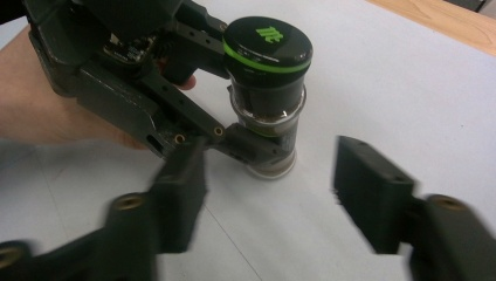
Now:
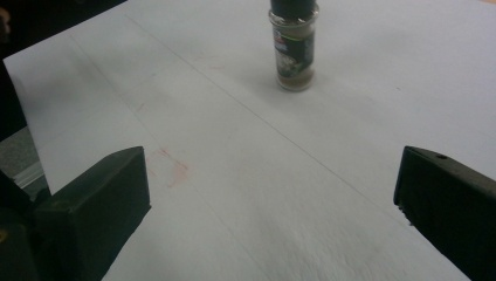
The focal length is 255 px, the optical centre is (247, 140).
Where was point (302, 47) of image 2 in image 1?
[279, 142]
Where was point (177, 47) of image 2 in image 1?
hidden
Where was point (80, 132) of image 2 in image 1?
out of view
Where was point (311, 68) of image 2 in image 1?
[290, 157]
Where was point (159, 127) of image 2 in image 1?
[75, 213]
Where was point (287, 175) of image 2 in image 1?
out of view
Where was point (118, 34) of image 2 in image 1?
hidden
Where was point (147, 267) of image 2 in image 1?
out of view
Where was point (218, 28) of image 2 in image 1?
hidden
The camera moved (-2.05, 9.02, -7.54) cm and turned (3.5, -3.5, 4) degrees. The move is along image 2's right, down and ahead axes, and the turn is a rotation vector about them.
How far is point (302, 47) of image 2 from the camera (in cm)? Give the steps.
Match in image 1: (279, 142)
Lens distortion: small
With the camera's turn undone = (279, 142) rotated by (-3.5, 3.5, -4) degrees = (296, 155)
Shift in y = 155 - 47 = 108 px
Pixels from centre = 155 - 140 = 15 px
Depth = (focal length × move down - pixels from centre × move ahead) / shift = (255 × 9.02 - 15 × (-7.54)) / 108 = (2300.1 - (-113.1)) / 108 = 2413.2 / 108 = 22.3 cm
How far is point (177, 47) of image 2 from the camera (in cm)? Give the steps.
Match in image 1: hidden, so can't triangulate
Depth ≈ 35.2 cm
